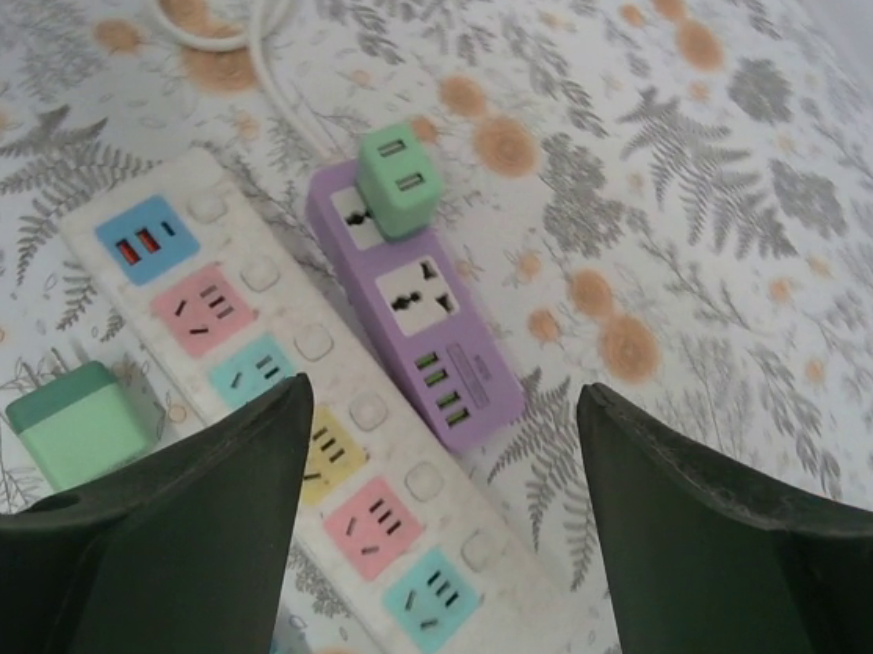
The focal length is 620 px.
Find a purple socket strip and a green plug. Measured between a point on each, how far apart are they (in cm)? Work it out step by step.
Purple socket strip: pixel (419, 319), depth ≈ 31.0 cm
Green plug: pixel (403, 179), depth ≈ 27.7 cm
Gap in the image plane ≈ 6.3 cm
Depth gap = 31.0 − 27.7 = 3.3 cm
Total distance = √(gap in the image plane² + depth gap²) = √(6.3² + 3.3²) = 7.1 cm
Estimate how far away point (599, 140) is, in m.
0.411
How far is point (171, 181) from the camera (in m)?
0.293
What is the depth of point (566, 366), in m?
0.360
